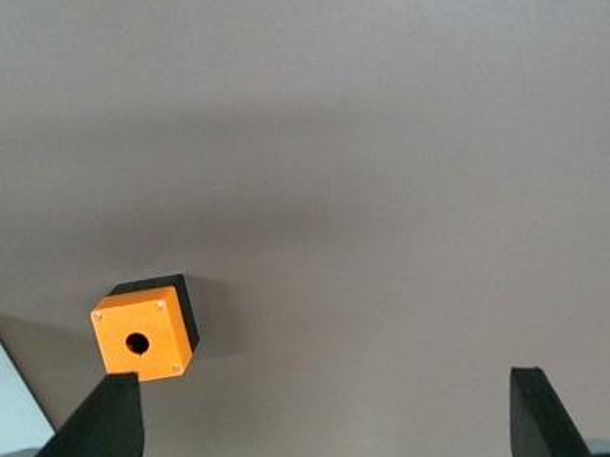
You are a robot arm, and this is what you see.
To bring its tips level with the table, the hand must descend 0.452 metres.
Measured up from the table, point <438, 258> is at 0.000 metres.
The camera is 0.600 metres above the table.
